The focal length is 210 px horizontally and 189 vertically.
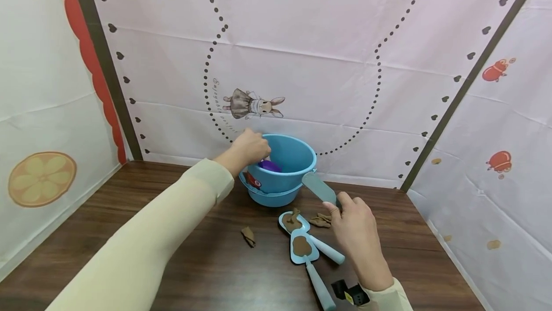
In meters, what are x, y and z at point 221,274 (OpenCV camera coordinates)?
(-0.120, 0.292, 0.478)

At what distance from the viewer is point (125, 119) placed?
0.649 m

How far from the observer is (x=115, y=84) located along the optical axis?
1.912 feet

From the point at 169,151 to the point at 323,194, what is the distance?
0.550 metres

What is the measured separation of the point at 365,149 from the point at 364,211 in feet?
1.258

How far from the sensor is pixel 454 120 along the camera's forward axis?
0.584 meters

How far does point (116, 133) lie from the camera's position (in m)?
0.647

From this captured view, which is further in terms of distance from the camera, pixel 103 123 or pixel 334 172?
pixel 334 172

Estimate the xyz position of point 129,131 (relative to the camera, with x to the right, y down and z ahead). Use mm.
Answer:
(-449, -81, 678)

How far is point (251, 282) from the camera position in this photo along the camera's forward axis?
0.466 meters

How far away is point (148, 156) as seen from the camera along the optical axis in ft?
2.437

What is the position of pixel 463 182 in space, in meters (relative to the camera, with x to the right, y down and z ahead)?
(0.496, 0.080, 0.543)

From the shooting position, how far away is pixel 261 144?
1.637ft

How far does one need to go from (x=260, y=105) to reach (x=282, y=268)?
469 mm

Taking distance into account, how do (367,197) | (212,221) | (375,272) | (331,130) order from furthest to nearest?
(367,197), (331,130), (212,221), (375,272)

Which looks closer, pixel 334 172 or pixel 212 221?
pixel 212 221

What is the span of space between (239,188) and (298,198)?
0.609 feet

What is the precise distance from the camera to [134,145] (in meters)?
0.711

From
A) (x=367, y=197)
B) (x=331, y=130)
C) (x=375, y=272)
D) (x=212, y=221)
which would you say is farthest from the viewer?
(x=367, y=197)

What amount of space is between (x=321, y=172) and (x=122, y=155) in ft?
2.147

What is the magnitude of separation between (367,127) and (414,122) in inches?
5.70

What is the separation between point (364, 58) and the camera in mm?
553

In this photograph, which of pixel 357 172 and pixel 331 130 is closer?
pixel 331 130
